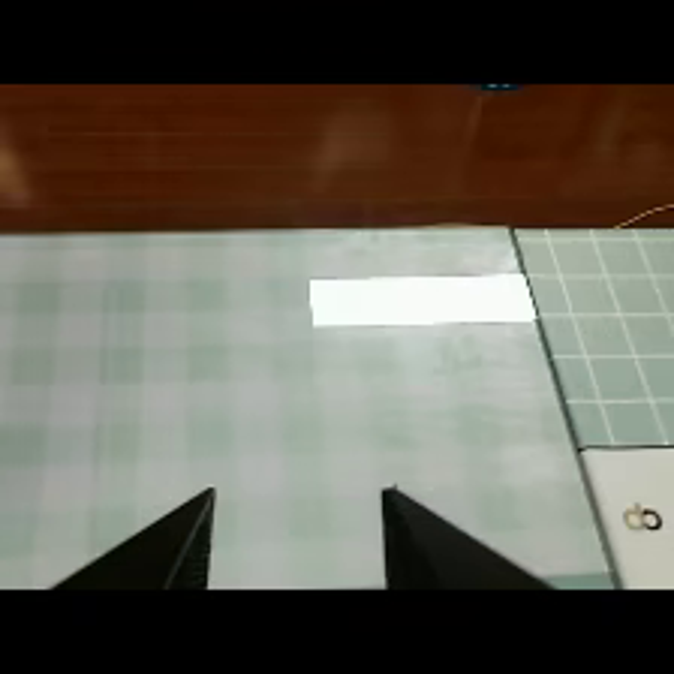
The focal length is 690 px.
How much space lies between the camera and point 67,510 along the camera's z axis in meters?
0.57

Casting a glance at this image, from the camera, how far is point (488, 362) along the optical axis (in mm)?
659

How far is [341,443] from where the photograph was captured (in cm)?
60.9

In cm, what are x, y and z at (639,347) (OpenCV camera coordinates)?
(34.0, -2.6, 67.7)

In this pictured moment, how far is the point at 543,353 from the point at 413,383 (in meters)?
0.14

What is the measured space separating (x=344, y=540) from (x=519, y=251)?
372mm

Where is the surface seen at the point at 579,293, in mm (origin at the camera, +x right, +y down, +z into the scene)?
(294, -83, 708)

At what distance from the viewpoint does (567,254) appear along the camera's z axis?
2.406 feet

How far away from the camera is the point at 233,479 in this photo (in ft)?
1.93

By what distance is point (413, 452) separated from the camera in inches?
23.92

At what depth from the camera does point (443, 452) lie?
0.61 metres

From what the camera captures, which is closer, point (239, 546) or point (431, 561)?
point (431, 561)

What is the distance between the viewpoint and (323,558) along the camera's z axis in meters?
0.56

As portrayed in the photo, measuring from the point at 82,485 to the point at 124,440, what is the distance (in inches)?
2.02

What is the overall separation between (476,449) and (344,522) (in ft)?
0.45

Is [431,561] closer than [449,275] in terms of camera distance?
Yes

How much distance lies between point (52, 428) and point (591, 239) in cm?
58.4

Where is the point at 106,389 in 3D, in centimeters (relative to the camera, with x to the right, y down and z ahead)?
(-16.7, 1.4, 62.1)

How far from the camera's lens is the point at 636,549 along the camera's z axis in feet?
1.89

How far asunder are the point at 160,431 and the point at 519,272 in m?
0.40
